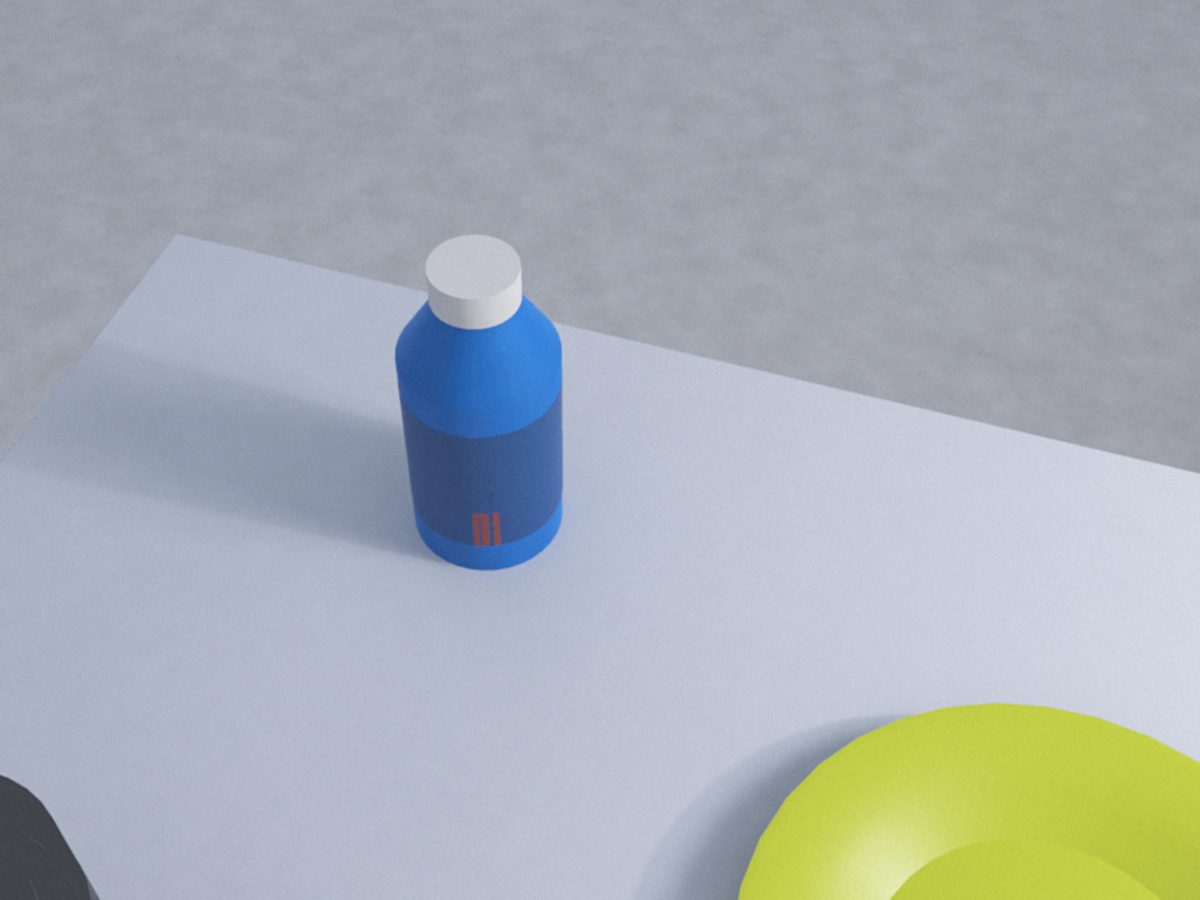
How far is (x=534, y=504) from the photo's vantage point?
51.8 cm

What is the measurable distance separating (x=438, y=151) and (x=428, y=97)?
138 millimetres

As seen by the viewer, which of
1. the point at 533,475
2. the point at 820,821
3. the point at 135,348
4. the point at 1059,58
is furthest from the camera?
the point at 1059,58

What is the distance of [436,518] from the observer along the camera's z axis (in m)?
0.52

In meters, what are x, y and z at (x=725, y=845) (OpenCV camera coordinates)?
(0.040, 0.126, 0.468)

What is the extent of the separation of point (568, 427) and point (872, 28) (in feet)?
6.71

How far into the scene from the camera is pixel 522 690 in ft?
1.65

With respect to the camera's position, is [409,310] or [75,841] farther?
[409,310]

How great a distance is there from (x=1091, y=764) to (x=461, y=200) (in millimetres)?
1768

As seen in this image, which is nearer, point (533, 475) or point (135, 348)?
point (533, 475)

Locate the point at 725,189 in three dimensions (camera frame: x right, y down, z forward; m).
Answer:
(0.186, -0.385, 2.167)

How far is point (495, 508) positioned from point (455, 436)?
1.54 inches

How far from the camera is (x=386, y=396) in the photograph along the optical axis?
1.944 ft

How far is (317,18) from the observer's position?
2.44 metres

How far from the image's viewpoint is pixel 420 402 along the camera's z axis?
1.566 ft

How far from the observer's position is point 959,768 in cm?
47.3

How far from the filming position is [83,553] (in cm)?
53.9
